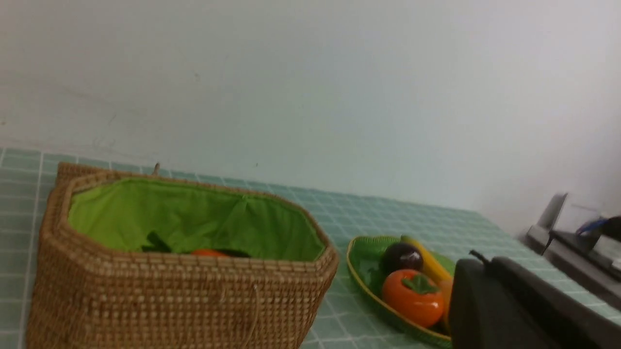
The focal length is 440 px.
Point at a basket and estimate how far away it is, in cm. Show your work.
Pixel: (184, 300)
Edges: (38, 254), (325, 293)
Span in pixels = √((325 - 38)² + (293 - 254)²) = 290 px
True span ≈ 24.6 cm
Distance = focal length × true span / span in pixels = 440 × 24.6 / 290 = 37.3 cm
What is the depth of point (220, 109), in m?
0.77
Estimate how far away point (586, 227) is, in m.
1.50
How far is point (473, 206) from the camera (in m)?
1.24
